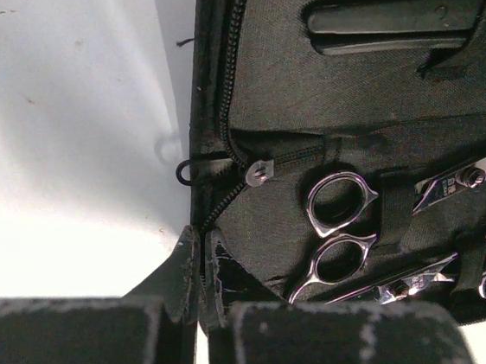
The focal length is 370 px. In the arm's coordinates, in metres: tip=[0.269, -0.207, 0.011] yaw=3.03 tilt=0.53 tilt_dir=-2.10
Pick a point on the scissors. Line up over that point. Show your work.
Scissors: pixel (467, 175)
Spot straight below the gripper: (203, 233)
Error right in the picture: about 0.113 m
Error up in the picture: about 0.019 m
Picture right, in the arm's axes = (cos(yaw), sin(yaw)) = (cos(3.03), sin(3.03)) = (-0.994, 0.111)
Picture up, in the arm's axes = (-sin(yaw), cos(yaw)) = (-0.111, -0.994)
Move = error right * picture right + error up * picture up = 0.113 * (-0.994, 0.111) + 0.019 * (-0.111, -0.994) = (-0.114, -0.006) m
New position = tip + move = (0.269, -0.207) + (-0.114, -0.006) = (0.155, -0.213) m
Distance to move = sqrt((-0.114)^2 + (-0.006)^2) = 0.114 m
Lined up to begin with (within 0.02 m)? 0.114 >= 0.02, so no
